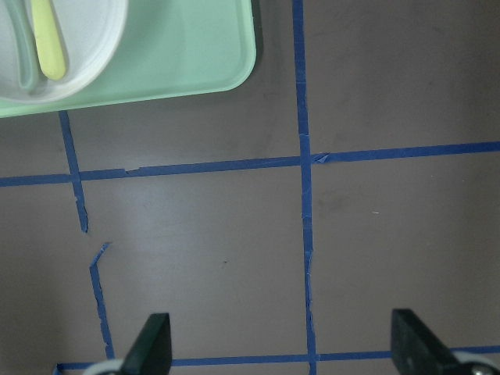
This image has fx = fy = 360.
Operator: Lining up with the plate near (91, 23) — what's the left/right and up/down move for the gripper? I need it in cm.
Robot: left 16.7 cm and up 19.5 cm
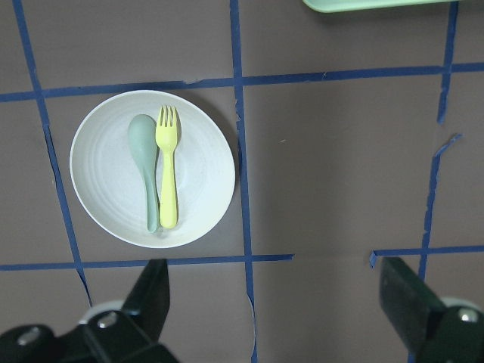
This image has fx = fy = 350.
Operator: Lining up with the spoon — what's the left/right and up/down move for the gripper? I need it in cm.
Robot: left 14.1 cm and up 2.2 cm
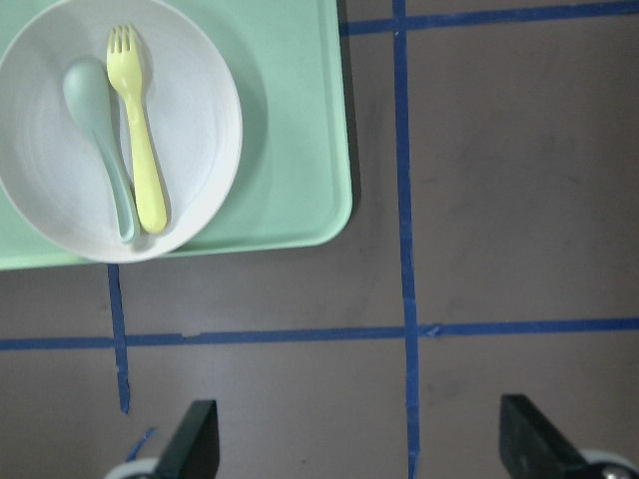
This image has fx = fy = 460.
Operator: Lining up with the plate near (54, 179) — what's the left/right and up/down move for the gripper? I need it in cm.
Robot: left 23.4 cm and up 8.5 cm
